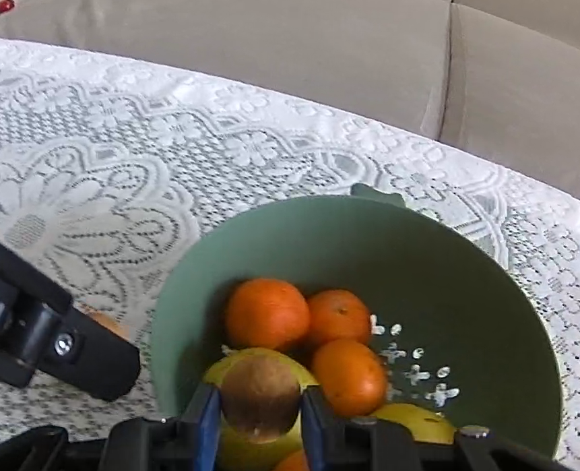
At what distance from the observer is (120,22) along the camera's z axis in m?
0.660

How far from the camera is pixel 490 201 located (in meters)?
0.461

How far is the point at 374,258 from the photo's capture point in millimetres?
303

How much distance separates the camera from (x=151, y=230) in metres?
0.367

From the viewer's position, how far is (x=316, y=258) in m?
0.302

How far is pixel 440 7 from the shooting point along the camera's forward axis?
92.9 cm

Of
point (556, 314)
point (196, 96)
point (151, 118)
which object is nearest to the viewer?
point (556, 314)

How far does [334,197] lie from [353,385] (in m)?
0.105

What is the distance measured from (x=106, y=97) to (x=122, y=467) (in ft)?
1.618

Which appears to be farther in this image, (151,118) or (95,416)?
(151,118)

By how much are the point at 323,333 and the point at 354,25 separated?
2.006ft

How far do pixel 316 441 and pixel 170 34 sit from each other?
25.58 inches

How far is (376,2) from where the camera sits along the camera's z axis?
2.810 feet

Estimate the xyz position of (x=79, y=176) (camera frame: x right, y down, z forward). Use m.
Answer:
(-0.176, -0.052, 0.399)

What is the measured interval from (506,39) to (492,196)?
0.536 m

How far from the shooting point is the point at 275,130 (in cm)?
48.8

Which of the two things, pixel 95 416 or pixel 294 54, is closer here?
pixel 95 416

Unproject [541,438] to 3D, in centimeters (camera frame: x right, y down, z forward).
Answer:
(12.1, 9.3, 20.5)

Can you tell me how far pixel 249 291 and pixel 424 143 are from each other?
321mm

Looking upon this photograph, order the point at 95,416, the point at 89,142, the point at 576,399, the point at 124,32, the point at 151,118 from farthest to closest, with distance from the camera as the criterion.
the point at 124,32 → the point at 151,118 → the point at 89,142 → the point at 576,399 → the point at 95,416

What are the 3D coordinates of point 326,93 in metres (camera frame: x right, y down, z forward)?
(0.044, -0.170, 0.587)

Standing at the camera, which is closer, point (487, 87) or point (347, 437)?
point (347, 437)

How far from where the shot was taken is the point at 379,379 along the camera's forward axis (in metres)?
0.248
